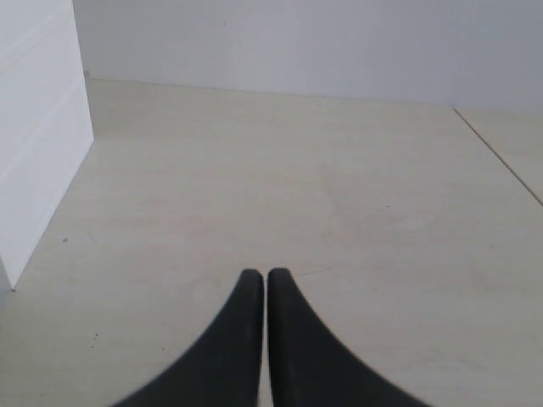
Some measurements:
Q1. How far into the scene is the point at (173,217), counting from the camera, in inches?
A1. 14.6 inches.

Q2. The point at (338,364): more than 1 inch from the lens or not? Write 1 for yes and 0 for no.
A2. 1

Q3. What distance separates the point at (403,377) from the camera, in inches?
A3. 10.5 inches.

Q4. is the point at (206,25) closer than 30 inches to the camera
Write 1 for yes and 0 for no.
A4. 1

